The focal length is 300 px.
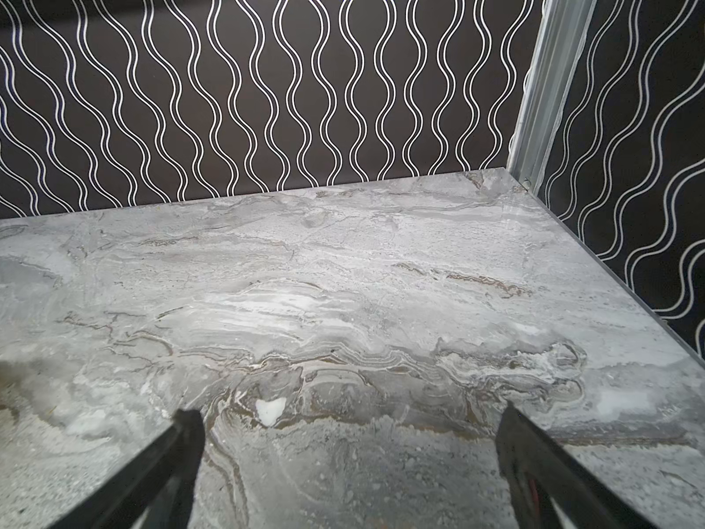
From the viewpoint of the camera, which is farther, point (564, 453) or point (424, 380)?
point (424, 380)

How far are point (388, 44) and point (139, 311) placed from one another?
404 mm

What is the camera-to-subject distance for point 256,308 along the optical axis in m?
0.276

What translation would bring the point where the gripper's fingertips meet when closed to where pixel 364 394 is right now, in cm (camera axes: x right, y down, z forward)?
(0.6, 3.5, 11.0)

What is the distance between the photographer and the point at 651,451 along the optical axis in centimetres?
16.6

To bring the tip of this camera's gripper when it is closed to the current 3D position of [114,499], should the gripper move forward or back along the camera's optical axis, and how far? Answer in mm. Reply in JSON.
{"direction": "back", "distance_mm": 32}

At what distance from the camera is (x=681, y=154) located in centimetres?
24.9

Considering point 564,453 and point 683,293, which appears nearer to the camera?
point 564,453

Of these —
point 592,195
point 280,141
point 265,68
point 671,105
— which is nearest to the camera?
point 671,105

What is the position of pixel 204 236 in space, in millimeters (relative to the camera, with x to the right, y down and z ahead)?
(-188, -34, 379)

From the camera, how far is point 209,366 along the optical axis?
23.5 cm

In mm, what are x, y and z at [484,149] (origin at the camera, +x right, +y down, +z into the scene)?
(202, -164, 448)

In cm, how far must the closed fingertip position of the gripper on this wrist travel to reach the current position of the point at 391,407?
11.1

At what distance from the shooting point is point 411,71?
0.391 m

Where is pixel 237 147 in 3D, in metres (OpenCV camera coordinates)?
(-0.174, -0.164, 0.447)

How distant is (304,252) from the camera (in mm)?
333

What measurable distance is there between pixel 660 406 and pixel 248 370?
0.276 metres

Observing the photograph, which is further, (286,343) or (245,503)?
(286,343)

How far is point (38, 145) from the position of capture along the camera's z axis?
0.444 meters

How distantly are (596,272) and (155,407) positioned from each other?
379 mm

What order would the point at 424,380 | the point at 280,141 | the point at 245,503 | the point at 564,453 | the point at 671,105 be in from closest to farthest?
the point at 564,453
the point at 245,503
the point at 424,380
the point at 671,105
the point at 280,141

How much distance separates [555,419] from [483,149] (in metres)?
0.375

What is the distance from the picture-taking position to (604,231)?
0.339 m

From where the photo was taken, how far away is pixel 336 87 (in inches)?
15.81

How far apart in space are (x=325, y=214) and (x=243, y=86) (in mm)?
199

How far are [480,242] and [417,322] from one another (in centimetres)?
12.7

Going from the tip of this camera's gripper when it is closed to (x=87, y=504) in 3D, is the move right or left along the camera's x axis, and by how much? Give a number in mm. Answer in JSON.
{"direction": "left", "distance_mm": 57}
